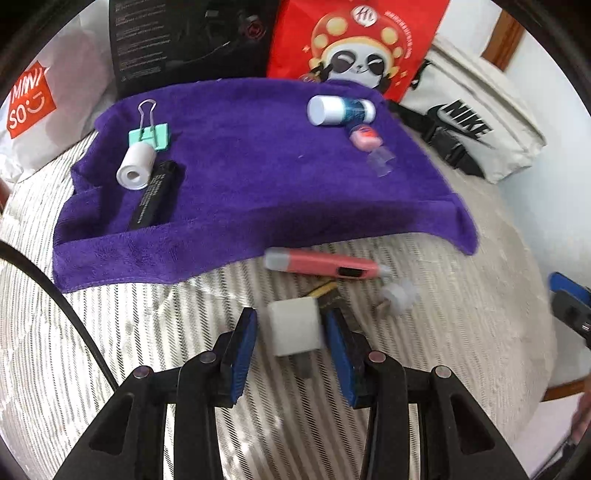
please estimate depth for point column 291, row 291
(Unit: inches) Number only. 5.7
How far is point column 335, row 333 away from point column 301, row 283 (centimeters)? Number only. 5.4
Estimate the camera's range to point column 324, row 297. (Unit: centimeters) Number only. 13.8
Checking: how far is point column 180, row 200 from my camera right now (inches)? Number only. 6.1
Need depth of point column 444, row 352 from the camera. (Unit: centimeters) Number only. 14.3
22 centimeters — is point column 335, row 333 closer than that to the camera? yes
